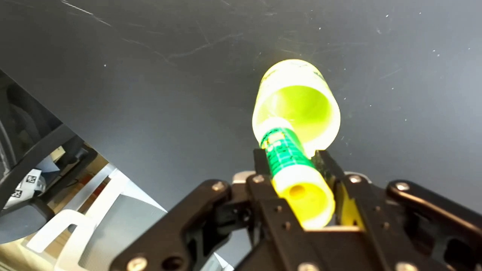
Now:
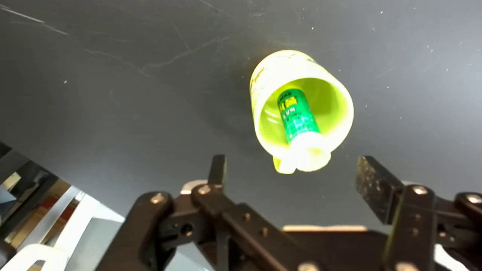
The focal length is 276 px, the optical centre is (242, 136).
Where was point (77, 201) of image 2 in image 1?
[109, 179]
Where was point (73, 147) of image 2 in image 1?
[107, 122]
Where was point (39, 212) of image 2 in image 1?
[77, 187]
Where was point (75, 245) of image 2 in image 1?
[103, 216]
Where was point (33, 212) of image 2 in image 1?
[72, 186]
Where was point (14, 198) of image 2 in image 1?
[58, 169]
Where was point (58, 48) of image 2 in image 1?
[101, 36]
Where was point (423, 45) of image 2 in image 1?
[428, 49]
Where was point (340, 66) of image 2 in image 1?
[345, 66]
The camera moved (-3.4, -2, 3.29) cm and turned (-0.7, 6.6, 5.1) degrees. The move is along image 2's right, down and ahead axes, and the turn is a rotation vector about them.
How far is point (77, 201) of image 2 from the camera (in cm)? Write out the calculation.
Same point in image 1: (109, 179)
Lens distortion: small
Corrected for the turn = (109, 179) rotated by (0.7, -6.6, -5.1) degrees = (72, 192)
Disparity in y = 192 - 201 = -9 px, too small to triangulate
Depth ~ 92.0 cm
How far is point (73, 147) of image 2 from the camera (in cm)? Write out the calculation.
Same point in image 1: (107, 122)
Lens distortion: small
Corrected for the turn = (107, 122) rotated by (0.7, -6.6, -5.1) degrees = (64, 132)
Disparity in y = 132 - 147 = -15 px
Pixels from centre = 132 - 136 = -4 px
Depth = (focal length * move down - pixels from centre * move ahead) / disparity = (276 * (-2) - (-4) * 3.29) / (-15) = (-552 - (-13.16)) / (-15) = -538.84 / (-15) = 35.9 cm
